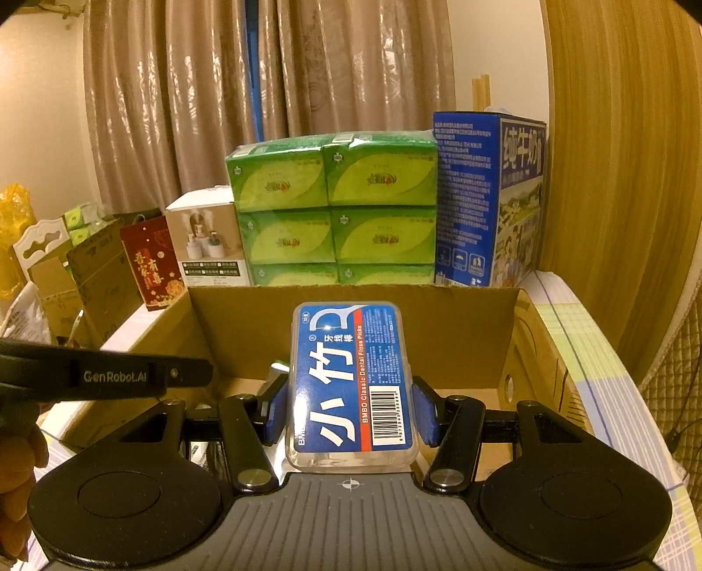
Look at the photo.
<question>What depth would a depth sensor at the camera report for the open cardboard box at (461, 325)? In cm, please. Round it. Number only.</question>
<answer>29</answer>
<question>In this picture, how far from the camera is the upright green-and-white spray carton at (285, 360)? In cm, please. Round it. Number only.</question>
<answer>not in view</answer>
